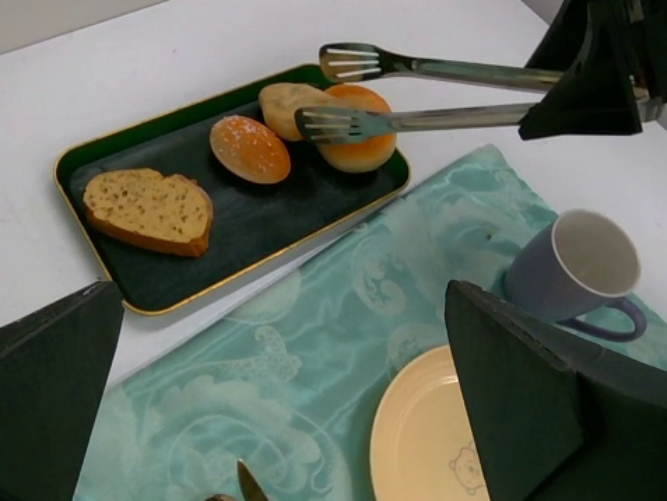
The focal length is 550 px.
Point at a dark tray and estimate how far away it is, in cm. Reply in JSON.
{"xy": [260, 221], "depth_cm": 51.5}
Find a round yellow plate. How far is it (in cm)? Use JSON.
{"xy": [431, 497], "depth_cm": 42.6}
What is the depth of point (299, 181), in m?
0.546
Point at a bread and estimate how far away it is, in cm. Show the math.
Position in the image: (158, 212)
Endpoints: (84, 194), (209, 223)
Apparent span = √((209 − 84)² + (223 − 194)²) = 128 px
Actual span ≈ 10.9 cm
Depth = focal length × actual span / apparent span = 550 × 10.9 / 128 = 46.8 cm
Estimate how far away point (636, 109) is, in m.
0.352
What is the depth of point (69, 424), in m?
0.120
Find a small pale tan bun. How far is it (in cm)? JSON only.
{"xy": [278, 98], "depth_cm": 52.9}
